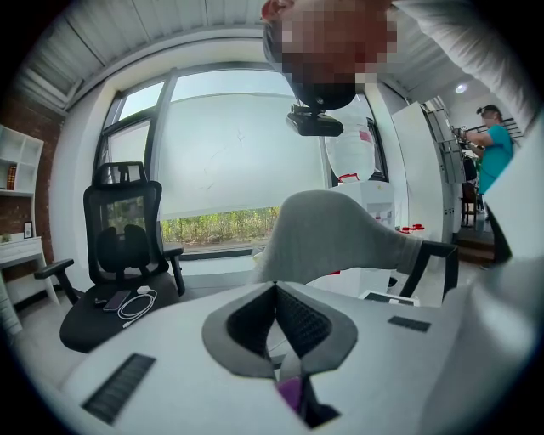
range delta pixel <201, 149> minus pixel <332, 246> ... 61.7 cm
pixel <273, 107> depth (from camera) ... 107.0 cm
true distance pixel <332, 246> to pixel <283, 192> ... 82.6 cm
spatial distance pixel <382, 282> to pixel <233, 248> ... 108.0 cm
pixel <382, 282> distance to camera ... 54.4 cm
